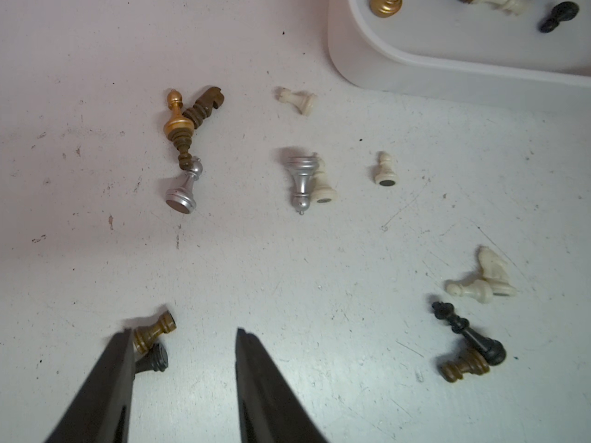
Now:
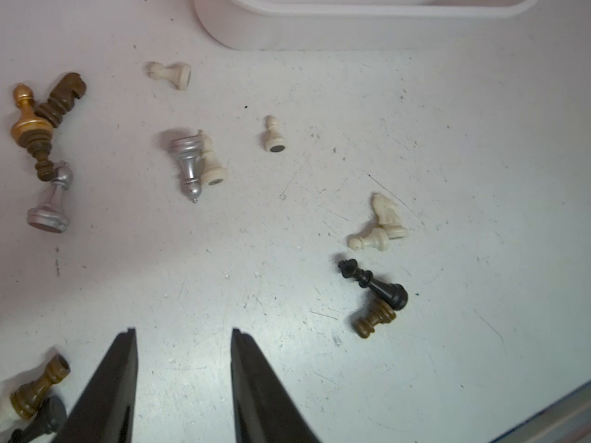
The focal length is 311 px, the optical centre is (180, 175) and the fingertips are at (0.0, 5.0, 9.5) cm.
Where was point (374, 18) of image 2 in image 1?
[513, 80]
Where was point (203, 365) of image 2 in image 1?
[286, 359]
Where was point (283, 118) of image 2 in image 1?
[396, 156]
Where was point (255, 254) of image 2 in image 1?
[349, 273]
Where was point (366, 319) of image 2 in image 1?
[455, 364]
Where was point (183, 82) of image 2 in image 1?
[308, 109]
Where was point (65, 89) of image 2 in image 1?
[208, 99]
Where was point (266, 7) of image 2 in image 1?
[400, 55]
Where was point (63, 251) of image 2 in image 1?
[184, 229]
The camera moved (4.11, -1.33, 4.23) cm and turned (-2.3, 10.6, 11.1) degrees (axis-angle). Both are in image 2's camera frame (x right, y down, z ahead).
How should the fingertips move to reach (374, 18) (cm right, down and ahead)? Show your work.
Same point in image 1: (513, 80)
Lens distortion: small, but non-square pixels can throw off triangulation
Depth by eye ≈ 18.7 cm
Right of the camera ≈ 11.6 cm
Down from the camera ≈ -8.9 cm
Offset = (right, down, depth) − fingertips = (11.6, -8.9, 18.7) − (0.0, 5.0, 9.5) = (11.6, -13.9, 9.2) cm
Would the fingertips close on that exact spot? no
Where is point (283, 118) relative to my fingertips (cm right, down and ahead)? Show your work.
Same point in image 1: (396, 156)
Lens distortion: small
With the camera's turn undone = (396, 156) rotated by (2.3, -10.6, -11.1) degrees = (313, 114)
Parallax in x = 313 − 283 = 30 px
Pixels from centre = 313 − 180 = 133 px
Depth = (focal length × move right − pixels from centre × move ahead) / parallax = (311 × 4.11 − 133 × 4.23) / 30 = (1278.21 − 562.59) / 30 = 715.62 / 30 = 23.9 cm
Right of the camera ≈ 7.9 cm
Down from the camera ≈ -4.1 cm
Offset = (right, down, depth) − fingertips = (7.9, -4.1, 23.9) − (0.0, 5.0, 9.5) = (7.9, -9.1, 14.4) cm
Would the fingertips close on that exact spot? no
